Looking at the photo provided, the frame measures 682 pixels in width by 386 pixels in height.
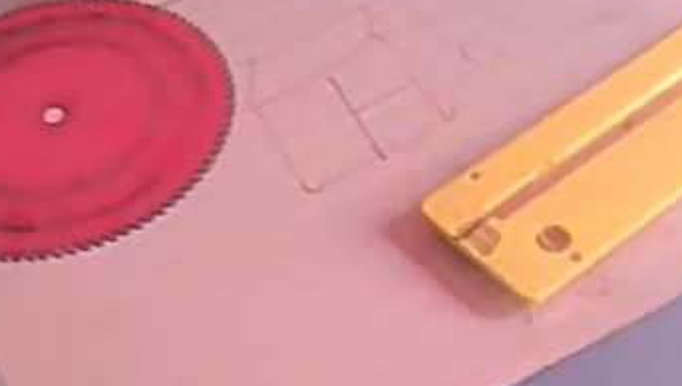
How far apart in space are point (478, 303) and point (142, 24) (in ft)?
1.11

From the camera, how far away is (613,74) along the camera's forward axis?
79.3cm

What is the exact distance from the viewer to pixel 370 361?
26.43 inches

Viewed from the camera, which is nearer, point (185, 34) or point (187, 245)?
point (187, 245)

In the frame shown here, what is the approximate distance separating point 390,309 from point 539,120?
0.562 ft

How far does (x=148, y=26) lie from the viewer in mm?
863

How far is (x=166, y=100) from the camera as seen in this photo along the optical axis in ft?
2.67

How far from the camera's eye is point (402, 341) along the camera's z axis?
679 mm

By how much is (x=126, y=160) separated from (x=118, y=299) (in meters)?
0.12

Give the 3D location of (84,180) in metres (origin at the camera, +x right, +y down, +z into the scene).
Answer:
(-0.167, -0.008, 0.766)

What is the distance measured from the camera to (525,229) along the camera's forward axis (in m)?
0.70

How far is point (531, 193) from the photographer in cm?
72.1

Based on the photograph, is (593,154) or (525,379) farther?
(593,154)

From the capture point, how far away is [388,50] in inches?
32.91

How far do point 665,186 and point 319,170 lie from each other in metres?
0.21

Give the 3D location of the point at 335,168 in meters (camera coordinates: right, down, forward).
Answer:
(-0.004, -0.016, 0.766)

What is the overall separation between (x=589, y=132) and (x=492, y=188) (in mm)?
85

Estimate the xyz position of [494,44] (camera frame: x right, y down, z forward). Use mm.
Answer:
(106, -103, 828)

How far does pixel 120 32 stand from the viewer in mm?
865

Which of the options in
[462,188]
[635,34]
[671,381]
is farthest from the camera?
[635,34]

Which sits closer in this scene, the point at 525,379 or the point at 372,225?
the point at 525,379

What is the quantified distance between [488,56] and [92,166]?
0.914ft

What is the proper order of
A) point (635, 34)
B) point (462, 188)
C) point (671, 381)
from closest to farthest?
point (671, 381)
point (462, 188)
point (635, 34)
